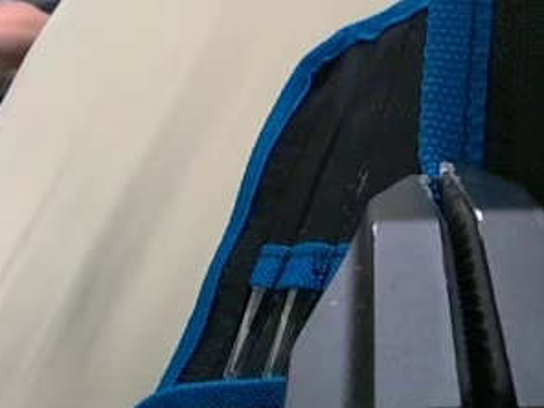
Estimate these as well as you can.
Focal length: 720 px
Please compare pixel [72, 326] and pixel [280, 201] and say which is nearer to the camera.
pixel [280, 201]
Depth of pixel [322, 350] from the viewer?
~6.6 centimetres
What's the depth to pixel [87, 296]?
~30.1 centimetres
